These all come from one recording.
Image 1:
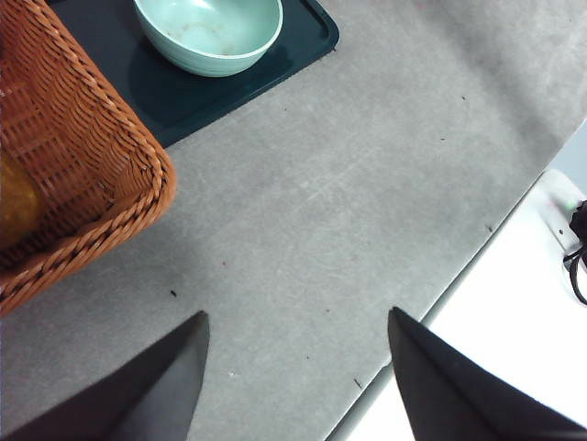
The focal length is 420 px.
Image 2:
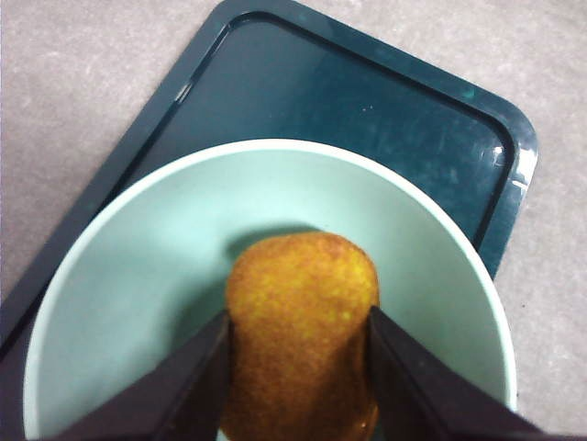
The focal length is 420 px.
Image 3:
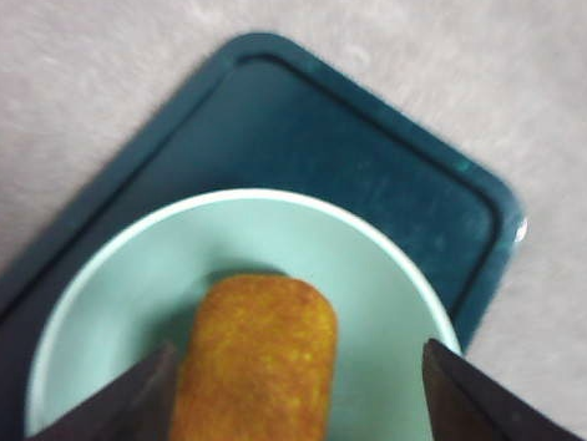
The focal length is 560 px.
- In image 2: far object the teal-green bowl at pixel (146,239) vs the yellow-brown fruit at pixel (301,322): the teal-green bowl
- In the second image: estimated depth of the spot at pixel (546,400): 162 millimetres
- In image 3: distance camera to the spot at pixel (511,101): 286 millimetres
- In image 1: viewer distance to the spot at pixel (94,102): 273 millimetres
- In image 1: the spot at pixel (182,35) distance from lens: 380 millimetres
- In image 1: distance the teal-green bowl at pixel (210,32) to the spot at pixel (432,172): 259 millimetres
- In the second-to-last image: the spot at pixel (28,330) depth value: 158 millimetres
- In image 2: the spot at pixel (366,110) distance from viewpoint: 193 millimetres
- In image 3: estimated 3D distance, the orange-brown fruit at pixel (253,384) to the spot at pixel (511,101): 201 millimetres
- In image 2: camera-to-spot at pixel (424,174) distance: 184 millimetres
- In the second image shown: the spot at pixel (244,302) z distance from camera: 110 millimetres
